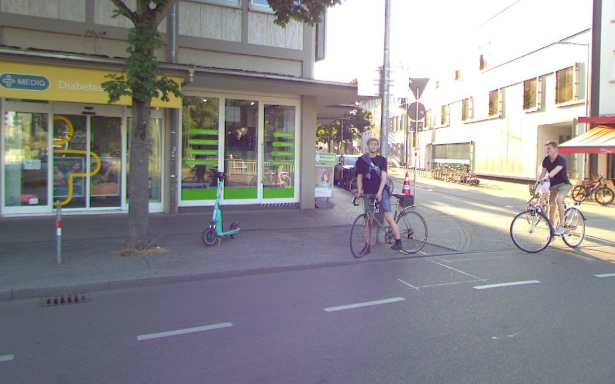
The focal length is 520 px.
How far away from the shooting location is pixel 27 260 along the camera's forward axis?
7625 mm

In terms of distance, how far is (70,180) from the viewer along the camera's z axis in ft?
39.4

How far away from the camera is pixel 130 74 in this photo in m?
7.60

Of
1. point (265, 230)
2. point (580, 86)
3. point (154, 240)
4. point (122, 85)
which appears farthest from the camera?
point (580, 86)

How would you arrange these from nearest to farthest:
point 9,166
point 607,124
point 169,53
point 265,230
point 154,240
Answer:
point 154,240 → point 265,230 → point 9,166 → point 169,53 → point 607,124

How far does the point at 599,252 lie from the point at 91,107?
10.7 metres

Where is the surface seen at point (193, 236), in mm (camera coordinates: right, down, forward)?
(-2089, 778, 9808)

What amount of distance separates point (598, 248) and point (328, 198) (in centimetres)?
939

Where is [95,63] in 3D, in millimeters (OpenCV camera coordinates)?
(-4112, -2418, 10253)

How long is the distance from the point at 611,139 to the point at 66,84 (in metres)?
20.6

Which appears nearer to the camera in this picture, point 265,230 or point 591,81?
point 265,230

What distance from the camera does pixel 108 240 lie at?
9.26 m

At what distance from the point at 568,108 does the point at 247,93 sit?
20945 millimetres

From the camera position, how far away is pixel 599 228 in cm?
1123

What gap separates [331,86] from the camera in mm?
12481

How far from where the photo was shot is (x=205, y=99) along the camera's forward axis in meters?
16.1

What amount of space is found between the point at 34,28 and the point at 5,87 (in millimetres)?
2205

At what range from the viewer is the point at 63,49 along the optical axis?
38.3ft

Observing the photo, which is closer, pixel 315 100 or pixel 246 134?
pixel 246 134

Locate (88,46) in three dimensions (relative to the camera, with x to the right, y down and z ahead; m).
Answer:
(-4.90, -3.16, 11.84)

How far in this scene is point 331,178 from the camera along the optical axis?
1500cm

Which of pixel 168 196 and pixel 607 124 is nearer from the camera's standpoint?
pixel 168 196

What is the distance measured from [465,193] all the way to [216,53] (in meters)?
15.3
